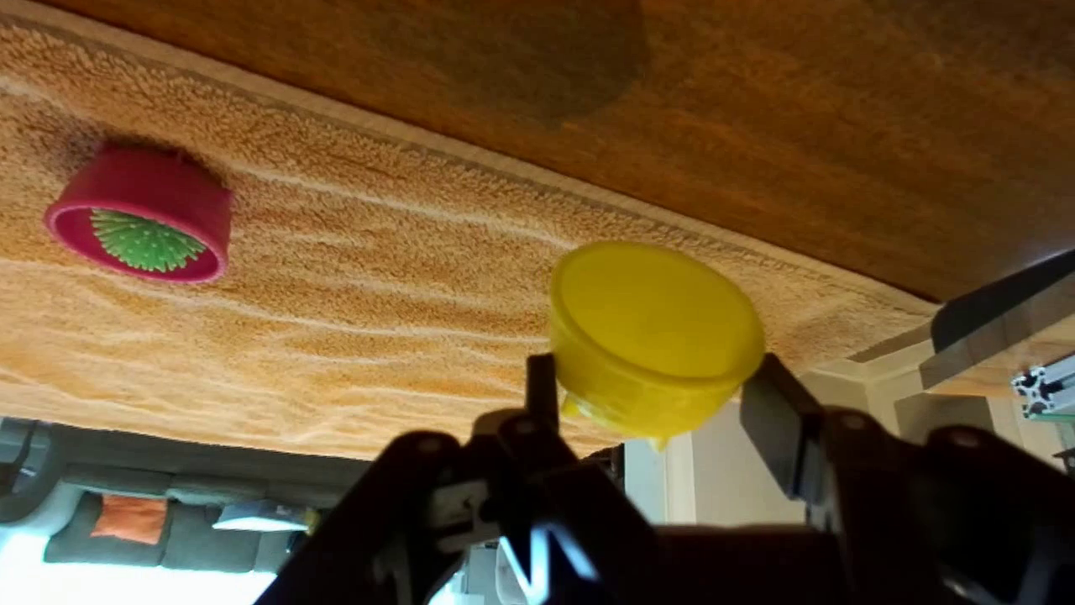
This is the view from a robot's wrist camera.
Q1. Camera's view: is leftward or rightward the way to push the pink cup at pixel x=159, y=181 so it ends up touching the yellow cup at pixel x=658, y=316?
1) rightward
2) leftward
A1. 1

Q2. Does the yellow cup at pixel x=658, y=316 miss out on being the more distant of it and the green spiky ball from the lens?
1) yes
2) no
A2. 1

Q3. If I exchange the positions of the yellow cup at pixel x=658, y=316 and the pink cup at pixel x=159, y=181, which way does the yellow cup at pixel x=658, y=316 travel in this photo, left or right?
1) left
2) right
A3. 1

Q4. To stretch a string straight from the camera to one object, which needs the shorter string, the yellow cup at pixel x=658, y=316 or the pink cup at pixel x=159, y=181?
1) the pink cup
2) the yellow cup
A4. 2

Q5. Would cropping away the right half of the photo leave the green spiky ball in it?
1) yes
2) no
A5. 1

